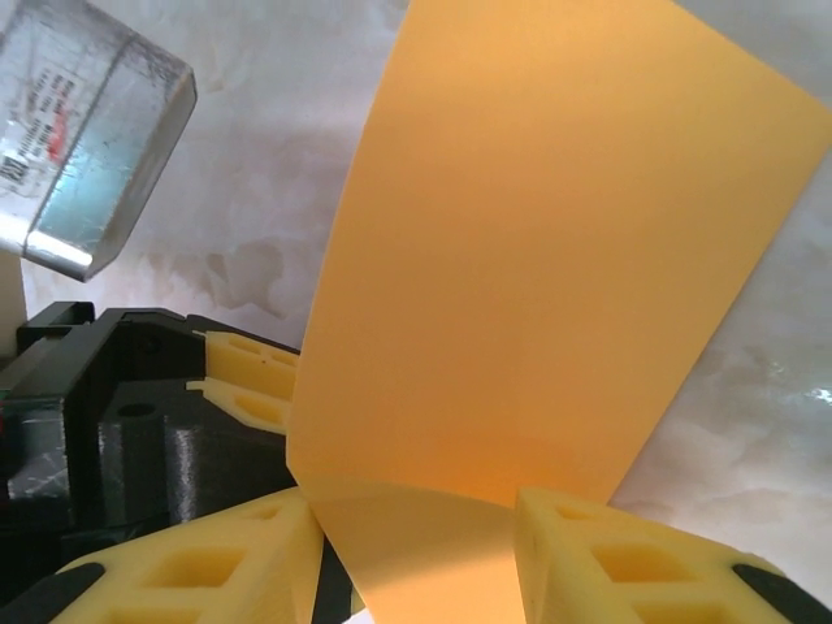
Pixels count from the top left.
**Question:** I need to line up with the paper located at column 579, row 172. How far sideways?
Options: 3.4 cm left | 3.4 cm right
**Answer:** 3.4 cm right

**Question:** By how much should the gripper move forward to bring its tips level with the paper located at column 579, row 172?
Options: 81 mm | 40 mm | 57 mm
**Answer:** 40 mm

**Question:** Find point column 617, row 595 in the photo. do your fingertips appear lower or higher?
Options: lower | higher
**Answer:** higher

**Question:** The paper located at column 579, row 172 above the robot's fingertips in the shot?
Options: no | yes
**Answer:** yes

